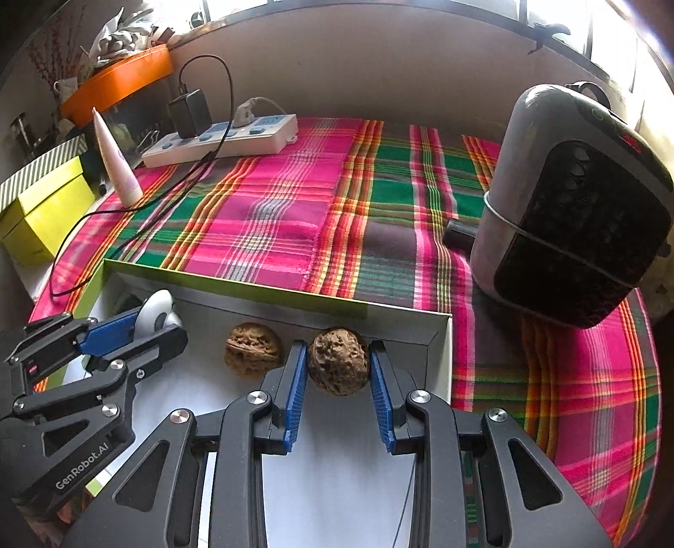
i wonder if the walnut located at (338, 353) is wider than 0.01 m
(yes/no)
yes
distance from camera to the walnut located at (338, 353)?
It's about 10.2 cm away.
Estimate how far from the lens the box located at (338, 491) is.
9.2 cm, roughly.
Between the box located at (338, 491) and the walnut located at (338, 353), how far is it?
approx 7.0 cm
